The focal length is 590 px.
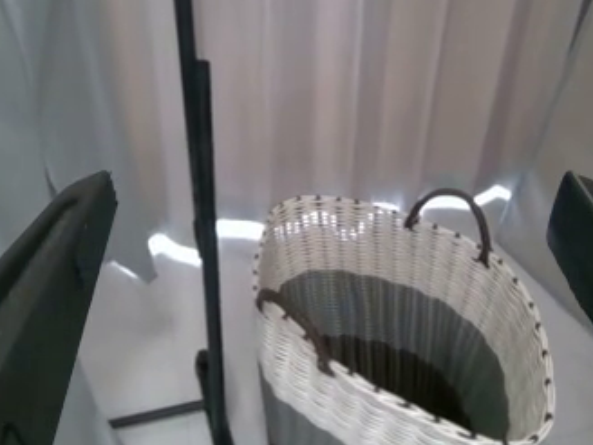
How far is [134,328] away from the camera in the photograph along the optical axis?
133.1cm

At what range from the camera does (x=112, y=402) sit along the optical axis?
1.171 meters

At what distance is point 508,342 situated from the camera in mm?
862

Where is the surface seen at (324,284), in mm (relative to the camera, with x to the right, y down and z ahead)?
(53, 116, 1095)

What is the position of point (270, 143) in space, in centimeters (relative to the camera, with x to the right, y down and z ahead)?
(-6.8, -20.7, 151.3)

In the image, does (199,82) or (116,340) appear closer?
(199,82)

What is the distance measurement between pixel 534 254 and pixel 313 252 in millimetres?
811

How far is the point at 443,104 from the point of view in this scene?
1.587 metres

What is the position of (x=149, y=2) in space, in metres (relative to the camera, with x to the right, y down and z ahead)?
(-0.312, -0.466, 1.212)

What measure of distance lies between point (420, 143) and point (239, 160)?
0.523 m

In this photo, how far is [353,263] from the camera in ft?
3.473

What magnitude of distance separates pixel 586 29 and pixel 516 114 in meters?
0.331

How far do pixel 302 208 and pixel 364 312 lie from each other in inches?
9.47

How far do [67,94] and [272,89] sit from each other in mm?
906

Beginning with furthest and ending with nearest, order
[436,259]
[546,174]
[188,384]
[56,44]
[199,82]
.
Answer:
[546,174] > [188,384] > [436,259] > [199,82] > [56,44]

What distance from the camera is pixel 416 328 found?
1055 mm

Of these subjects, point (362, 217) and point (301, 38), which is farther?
point (301, 38)

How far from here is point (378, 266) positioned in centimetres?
103.7

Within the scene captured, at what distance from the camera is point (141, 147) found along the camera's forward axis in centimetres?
141.7

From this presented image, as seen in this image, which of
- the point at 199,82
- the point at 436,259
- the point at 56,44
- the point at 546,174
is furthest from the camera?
the point at 546,174

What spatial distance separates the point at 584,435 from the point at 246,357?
2.332 feet

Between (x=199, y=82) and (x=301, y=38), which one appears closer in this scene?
(x=199, y=82)

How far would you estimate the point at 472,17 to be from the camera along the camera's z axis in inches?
56.94
